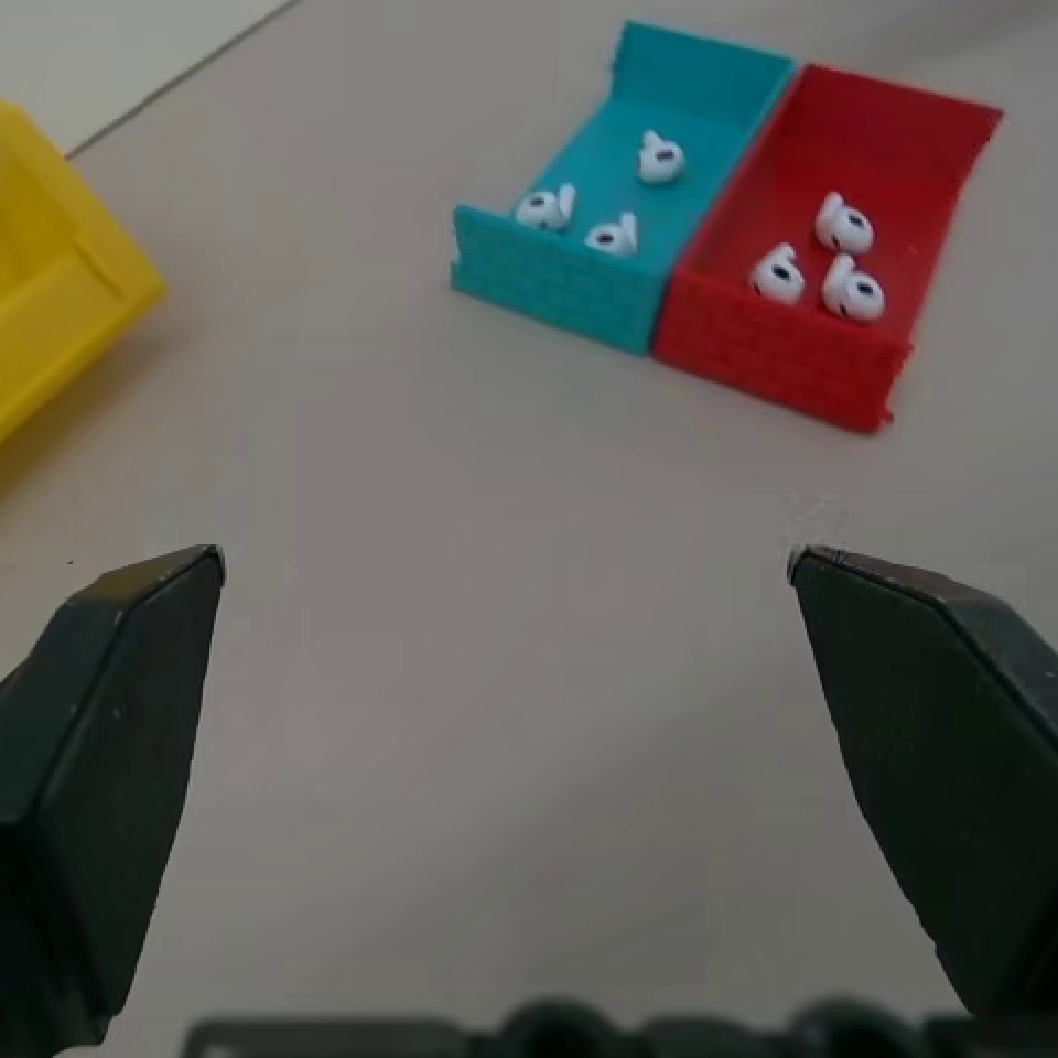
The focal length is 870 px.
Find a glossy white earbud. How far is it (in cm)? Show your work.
Position in the image: (854, 296)
Edge pixels: (829, 272), (876, 318)
Apparent size = sqrt((876 - 829)^2 + (318 - 272)^2) = 66 px
True size: about 2.2 cm
Distance = focal length * true size / apparent size = 870 * 2.2 / 66 = 29.0 cm
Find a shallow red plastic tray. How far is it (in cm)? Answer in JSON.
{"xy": [825, 362], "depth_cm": 24.7}
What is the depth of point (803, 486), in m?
0.241
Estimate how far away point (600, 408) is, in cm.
26.2
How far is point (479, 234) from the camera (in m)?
0.275
